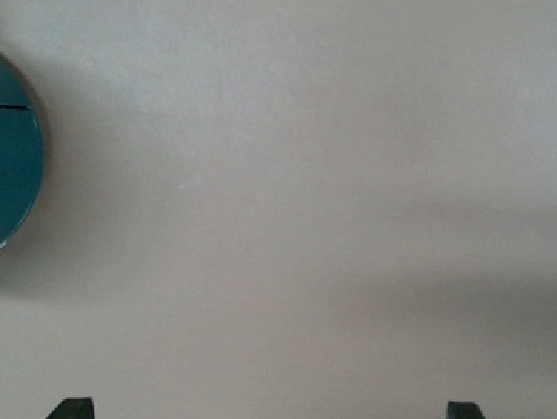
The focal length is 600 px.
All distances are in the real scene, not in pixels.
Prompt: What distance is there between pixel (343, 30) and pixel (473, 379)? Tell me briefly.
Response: About 14.8 in, straight-line.

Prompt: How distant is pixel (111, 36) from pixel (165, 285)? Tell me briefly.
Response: roughly 9.9 in

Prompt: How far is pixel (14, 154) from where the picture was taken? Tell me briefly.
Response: 21.4 in or so.

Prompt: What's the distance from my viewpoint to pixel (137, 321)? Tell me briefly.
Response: 24.4 in, roughly.

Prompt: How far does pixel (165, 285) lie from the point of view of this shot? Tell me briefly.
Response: Estimated at 24.2 in.

